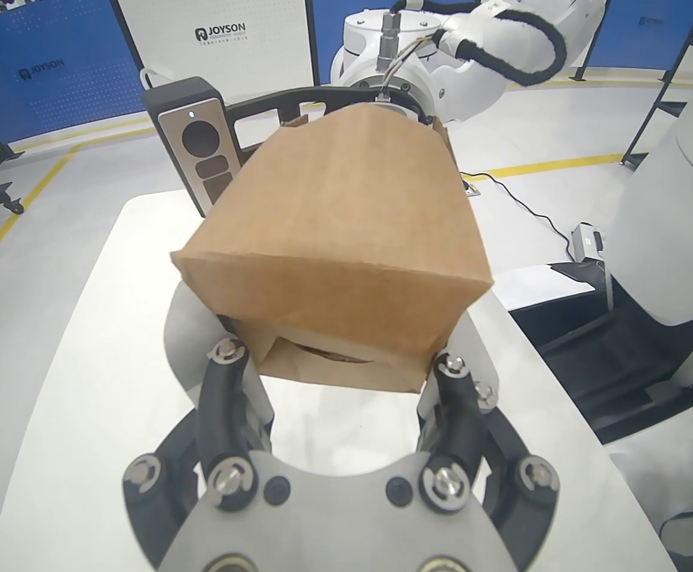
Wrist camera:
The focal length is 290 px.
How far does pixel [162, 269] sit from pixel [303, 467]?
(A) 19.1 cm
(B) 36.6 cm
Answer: B
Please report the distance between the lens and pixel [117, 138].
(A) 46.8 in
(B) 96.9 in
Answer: B
